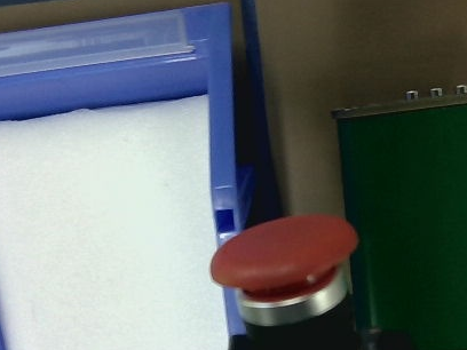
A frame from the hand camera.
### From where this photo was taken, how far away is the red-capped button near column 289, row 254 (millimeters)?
144 millimeters

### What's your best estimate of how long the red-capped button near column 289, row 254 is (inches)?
1.7 inches

